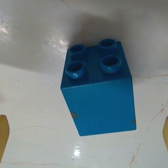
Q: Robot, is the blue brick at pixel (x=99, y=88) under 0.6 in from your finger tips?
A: No.
